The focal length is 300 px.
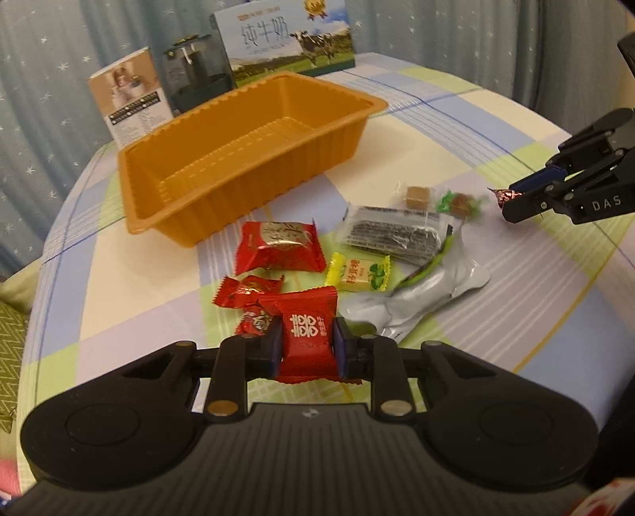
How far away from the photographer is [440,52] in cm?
86.2

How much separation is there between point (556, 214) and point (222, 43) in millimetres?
597

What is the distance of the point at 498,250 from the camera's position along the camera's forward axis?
0.205m

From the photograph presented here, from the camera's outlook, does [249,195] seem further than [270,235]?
Yes

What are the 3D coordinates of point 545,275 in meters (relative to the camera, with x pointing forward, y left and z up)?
(0.179, -0.186, -0.020)

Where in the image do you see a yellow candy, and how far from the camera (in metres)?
[357, 274], 0.203 metres

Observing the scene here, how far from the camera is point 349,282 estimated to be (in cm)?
20.1

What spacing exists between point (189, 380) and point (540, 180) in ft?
0.794

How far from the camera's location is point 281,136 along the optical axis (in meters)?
0.377

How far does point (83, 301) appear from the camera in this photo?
24.8 cm

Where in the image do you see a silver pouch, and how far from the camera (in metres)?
(417, 302), 0.171 metres

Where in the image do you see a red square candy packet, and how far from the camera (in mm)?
(306, 337), 134 mm

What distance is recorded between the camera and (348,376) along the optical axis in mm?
96

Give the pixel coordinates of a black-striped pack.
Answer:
(393, 234)

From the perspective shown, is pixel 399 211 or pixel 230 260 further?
pixel 230 260

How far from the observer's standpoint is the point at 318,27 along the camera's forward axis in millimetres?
488

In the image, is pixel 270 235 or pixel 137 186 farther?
pixel 137 186

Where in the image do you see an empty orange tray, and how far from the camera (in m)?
(222,191), 0.237 m

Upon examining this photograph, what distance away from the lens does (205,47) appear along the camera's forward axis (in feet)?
1.451

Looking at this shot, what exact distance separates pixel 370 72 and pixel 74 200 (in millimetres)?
643

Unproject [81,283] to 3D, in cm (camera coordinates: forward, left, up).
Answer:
(26.6, 26.3, -3.8)

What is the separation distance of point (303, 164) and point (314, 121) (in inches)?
5.19
